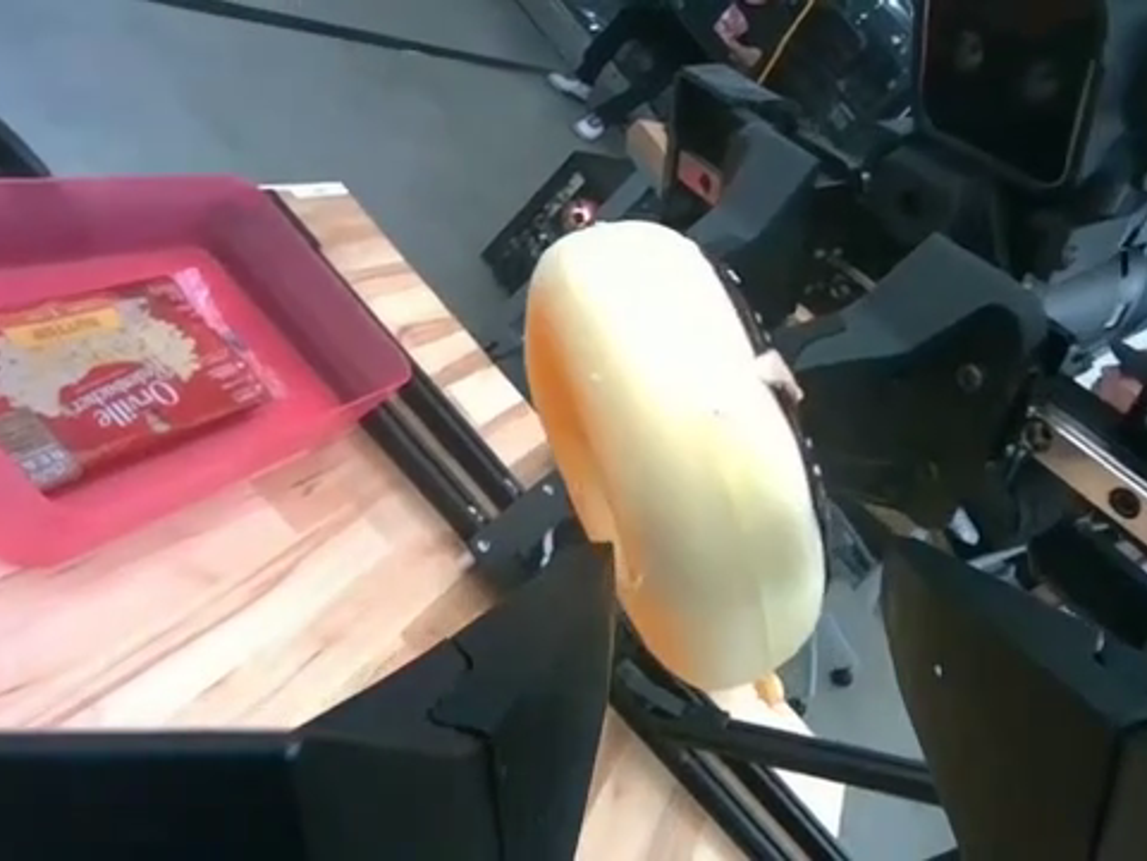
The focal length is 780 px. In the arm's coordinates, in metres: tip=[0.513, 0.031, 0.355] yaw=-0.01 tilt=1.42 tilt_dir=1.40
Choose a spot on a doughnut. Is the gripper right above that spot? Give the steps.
Doughnut: at (679, 455)
Where the gripper would land: (759, 573)
Error right in the image ≈ -0.018 m
Error up in the image ≈ 0.007 m
Image right, in the arm's axes = (cos(yaw), sin(yaw)) = (cos(-0.01), sin(-0.01)) = (1.000, -0.010)
Image up, in the arm's axes = (-sin(yaw), cos(yaw)) = (0.010, 1.000)
Move = error right * image right + error up * image up = -0.018 * (1.000, -0.010) + 0.007 * (0.010, 1.000) = (-0.018, 0.007) m
New position = tip + move = (0.513, 0.031) + (-0.018, 0.007) = (0.495, 0.038) m
Length of the move = sqrt((-0.018)^2 + 0.007^2) = 0.019 m
Lined up (within 0.02 m)? 0.019 < 0.02, so yes
